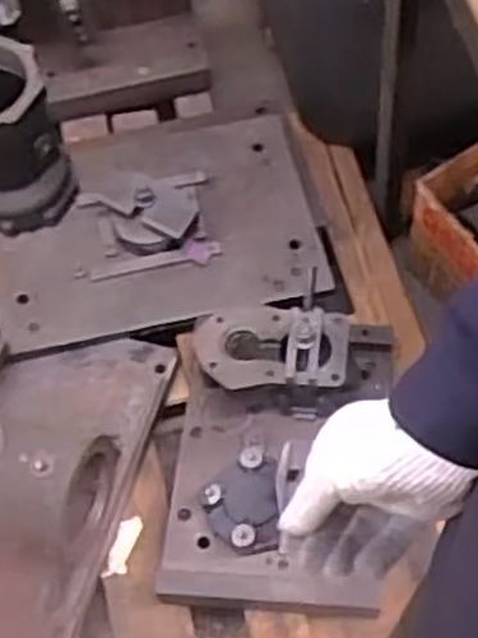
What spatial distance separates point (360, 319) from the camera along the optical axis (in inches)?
55.40

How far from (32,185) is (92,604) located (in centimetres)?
65.7

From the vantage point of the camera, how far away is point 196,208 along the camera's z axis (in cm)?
147.2

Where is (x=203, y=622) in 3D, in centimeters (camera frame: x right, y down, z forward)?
(-4.9, 40.3, 115.8)

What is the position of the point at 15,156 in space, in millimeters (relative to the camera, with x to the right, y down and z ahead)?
(-333, -240, 1414)

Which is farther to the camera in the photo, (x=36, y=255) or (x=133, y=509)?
(x=36, y=255)

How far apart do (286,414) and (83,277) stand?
0.391 meters

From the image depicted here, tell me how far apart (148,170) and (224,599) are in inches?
28.21

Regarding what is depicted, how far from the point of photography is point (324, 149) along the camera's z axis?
1.680 m

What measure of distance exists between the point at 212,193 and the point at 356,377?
0.404m

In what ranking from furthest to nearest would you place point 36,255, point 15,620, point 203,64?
point 203,64 → point 36,255 → point 15,620

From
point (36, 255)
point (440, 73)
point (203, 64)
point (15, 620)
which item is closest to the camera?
point (15, 620)

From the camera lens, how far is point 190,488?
48.54 inches

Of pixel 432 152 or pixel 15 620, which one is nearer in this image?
pixel 15 620

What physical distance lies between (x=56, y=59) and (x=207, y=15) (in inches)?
27.24

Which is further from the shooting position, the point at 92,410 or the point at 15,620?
the point at 92,410

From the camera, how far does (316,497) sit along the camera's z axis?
49.6 centimetres

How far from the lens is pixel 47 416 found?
4.317 feet

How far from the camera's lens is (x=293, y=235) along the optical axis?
4.821 feet

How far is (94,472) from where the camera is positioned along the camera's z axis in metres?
1.201

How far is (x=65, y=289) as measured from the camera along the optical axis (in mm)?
1414

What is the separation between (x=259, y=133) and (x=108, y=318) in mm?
438

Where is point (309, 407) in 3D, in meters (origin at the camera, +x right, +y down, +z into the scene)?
(0.101, 0.127, 1.270)
